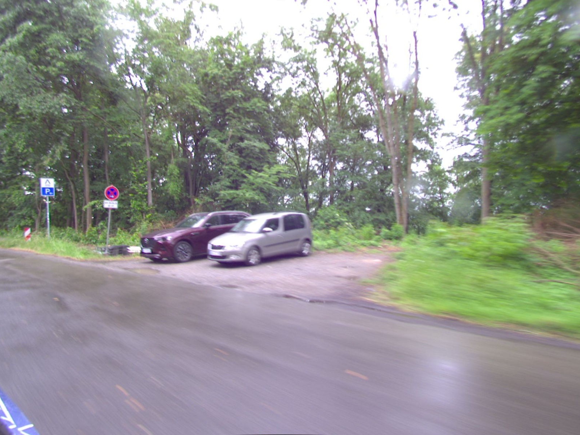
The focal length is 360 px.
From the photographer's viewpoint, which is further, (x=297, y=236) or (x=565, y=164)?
(x=565, y=164)

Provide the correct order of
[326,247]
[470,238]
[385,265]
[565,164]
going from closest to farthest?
[470,238]
[385,265]
[326,247]
[565,164]

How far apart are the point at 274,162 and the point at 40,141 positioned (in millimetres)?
17684

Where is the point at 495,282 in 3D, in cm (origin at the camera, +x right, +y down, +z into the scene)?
(374, 115, 668)

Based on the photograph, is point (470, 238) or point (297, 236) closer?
point (470, 238)

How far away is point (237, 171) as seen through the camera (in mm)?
24874

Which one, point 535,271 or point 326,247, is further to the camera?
point 326,247

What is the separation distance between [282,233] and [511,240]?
6462mm

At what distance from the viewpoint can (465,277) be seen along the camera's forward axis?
7121 millimetres

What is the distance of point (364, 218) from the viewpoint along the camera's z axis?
24817 mm

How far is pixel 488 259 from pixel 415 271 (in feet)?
5.27

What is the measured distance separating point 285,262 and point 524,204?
12.6 meters

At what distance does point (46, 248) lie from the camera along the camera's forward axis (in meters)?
16.5

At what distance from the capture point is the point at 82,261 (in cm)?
1443

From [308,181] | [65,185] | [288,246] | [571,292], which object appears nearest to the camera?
[571,292]

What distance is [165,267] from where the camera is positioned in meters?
11.8

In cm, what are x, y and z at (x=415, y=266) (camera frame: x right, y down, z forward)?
(279, 107, 812)

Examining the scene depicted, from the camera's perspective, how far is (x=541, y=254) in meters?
8.96

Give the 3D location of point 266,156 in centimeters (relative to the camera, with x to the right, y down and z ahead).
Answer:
(-168, -425, 2584)

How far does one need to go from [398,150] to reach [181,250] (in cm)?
1755

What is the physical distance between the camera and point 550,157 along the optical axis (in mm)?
17841

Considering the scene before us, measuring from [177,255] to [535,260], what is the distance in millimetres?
10564

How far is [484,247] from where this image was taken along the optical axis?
8.25 metres
